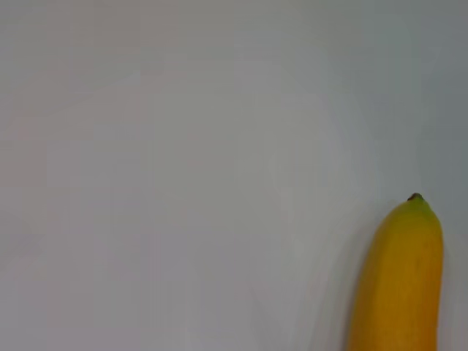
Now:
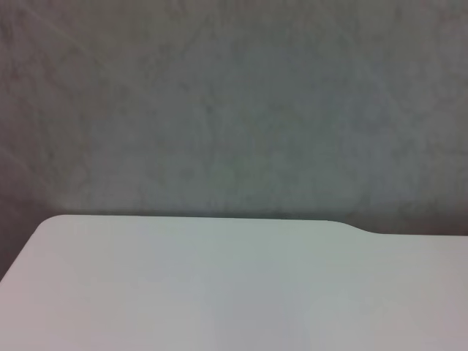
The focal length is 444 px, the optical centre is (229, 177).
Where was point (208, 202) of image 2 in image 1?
out of view
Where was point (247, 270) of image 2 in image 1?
[59, 28]
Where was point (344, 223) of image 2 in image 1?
out of view
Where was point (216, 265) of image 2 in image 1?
[15, 24]
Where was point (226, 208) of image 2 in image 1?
out of view
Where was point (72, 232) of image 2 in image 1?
out of view
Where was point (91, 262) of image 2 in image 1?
out of view
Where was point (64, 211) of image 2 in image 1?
out of view
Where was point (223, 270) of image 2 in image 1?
[24, 30]
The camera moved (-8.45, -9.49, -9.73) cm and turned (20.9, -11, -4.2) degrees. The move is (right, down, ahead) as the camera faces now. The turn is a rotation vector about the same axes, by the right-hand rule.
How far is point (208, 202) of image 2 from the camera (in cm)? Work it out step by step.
Same point in image 1: out of view, so can't triangulate
Depth ≈ 61.0 cm
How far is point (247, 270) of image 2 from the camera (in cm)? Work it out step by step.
Same point in image 1: (59, 28)
Lens distortion: small
With the camera's turn undone = (59, 28) rotated by (-20.9, 11, 4.2) degrees = (162, 191)
Disparity in x = 162 - 247 = -85 px
Pixels from centre = 162 - 229 = -67 px
Depth = (focal length * move right - pixels from centre * move ahead) / disparity = (444 * (-8.45) - (-67) * (-9.73)) / (-85) = (-3751.8 - 651.91) / (-85) = -4403.71 / (-85) = 51.8 cm
